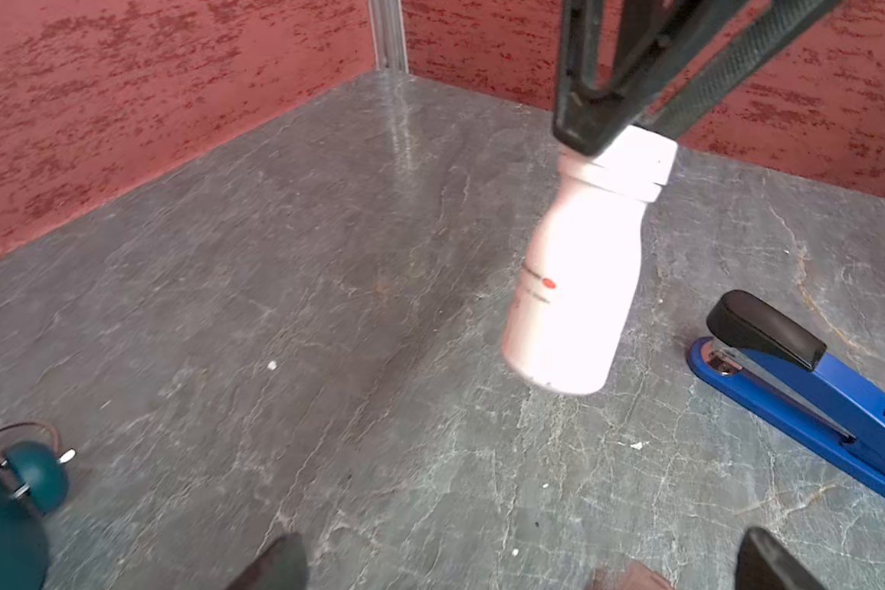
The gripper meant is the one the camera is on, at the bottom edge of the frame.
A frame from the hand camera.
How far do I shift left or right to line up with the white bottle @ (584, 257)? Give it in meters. 0.019 meters to the right.
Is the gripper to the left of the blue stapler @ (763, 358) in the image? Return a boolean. True
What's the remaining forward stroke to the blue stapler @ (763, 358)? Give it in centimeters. About 19.8 centimeters.
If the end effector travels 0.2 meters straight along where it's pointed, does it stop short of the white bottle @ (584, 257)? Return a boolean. False
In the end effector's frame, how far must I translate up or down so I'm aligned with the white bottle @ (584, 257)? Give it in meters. 0.026 meters up.
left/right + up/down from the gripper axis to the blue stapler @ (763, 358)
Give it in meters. 0.153 meters to the right; 0.104 meters down.
